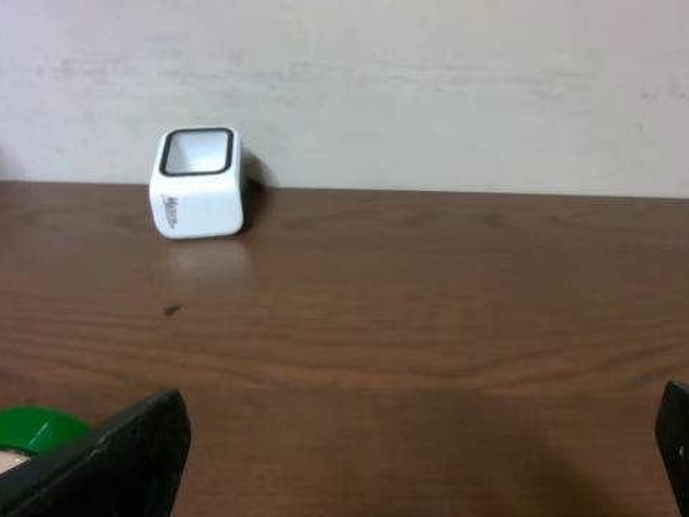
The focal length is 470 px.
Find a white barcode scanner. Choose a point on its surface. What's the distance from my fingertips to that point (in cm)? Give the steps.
Where the fingertips would meet: at (413, 427), depth: about 9.5 cm
White barcode scanner: at (197, 174), depth: about 47.6 cm
Forward = object depth - fingertip depth = 47.6 - 9.5 = 38.1 cm
Right of the fingertips: about -22.3 cm
Down from the fingertips: about -11.9 cm
Straight-line distance = sqrt(forward^2 + right^2 + down^2) = sqrt(38.1^2 + (-22.3)^2 + (-11.9)^2) = 45.7 cm
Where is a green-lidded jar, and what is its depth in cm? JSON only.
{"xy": [22, 431], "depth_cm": 20.9}
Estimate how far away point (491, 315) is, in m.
0.39
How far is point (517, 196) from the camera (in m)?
0.60
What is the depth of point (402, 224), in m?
0.53
